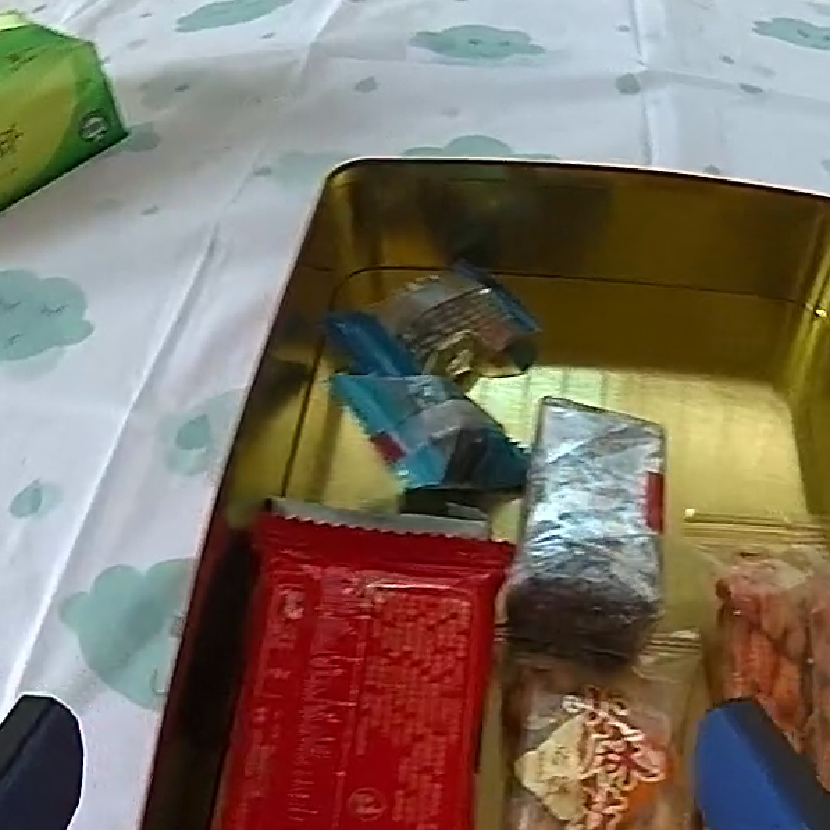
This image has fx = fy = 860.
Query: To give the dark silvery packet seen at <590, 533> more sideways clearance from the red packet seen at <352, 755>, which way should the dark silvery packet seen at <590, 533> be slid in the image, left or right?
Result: right
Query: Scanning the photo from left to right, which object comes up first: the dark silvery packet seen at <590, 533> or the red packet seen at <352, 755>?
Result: the red packet
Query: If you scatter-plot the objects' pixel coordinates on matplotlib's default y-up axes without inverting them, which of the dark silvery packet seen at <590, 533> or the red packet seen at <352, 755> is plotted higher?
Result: the red packet
